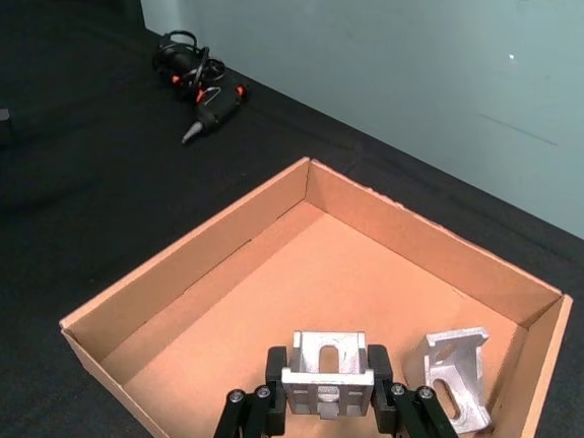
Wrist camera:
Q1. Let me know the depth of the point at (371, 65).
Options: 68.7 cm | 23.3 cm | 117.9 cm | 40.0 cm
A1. 68.7 cm

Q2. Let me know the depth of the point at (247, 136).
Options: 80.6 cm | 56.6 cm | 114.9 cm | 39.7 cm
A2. 39.7 cm

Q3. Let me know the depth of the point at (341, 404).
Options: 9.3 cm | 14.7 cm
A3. 14.7 cm

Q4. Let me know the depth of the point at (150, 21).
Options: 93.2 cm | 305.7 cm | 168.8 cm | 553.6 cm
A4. 93.2 cm

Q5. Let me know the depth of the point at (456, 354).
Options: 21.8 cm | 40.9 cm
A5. 21.8 cm

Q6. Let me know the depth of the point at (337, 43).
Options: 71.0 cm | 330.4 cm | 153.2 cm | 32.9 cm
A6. 71.0 cm

